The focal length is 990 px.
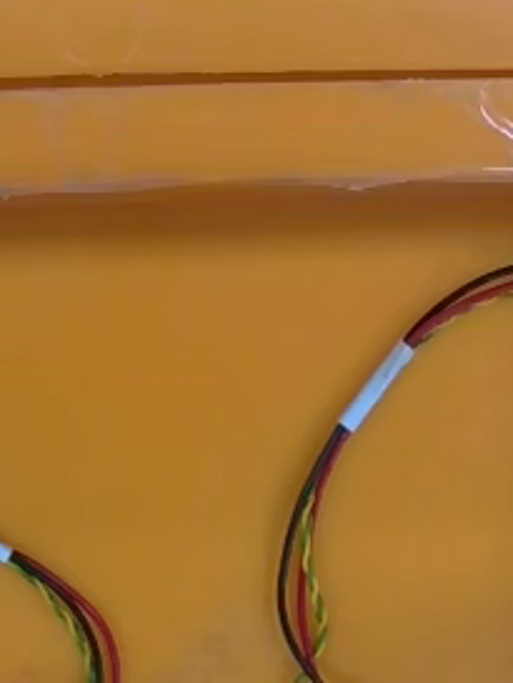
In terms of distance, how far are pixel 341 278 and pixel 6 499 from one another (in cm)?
9.4

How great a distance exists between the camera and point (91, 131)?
15.6 centimetres

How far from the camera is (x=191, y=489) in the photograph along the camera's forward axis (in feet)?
0.770

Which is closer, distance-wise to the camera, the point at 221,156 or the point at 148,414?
the point at 221,156

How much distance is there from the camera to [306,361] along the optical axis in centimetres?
23.3

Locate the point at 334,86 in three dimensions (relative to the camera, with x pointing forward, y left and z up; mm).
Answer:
(160, -12, 40)

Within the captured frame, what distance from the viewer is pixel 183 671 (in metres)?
0.242

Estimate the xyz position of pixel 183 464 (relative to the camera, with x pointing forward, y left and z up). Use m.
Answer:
(0.233, 0.017, -0.029)

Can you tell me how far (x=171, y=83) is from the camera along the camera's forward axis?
157 mm

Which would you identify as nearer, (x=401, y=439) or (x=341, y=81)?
(x=341, y=81)

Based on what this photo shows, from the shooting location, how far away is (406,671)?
0.250 m

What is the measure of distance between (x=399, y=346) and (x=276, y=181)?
0.083 metres

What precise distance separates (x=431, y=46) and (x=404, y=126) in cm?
1.3

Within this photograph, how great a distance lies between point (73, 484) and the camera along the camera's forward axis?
0.756 feet

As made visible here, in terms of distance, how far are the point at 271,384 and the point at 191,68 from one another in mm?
93

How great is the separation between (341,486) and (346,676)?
51 millimetres

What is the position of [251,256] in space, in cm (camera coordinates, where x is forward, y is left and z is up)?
(22.7, 0.1, 1.9)

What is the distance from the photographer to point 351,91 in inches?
6.32

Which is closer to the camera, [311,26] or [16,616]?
[311,26]

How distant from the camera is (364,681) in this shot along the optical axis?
0.249m
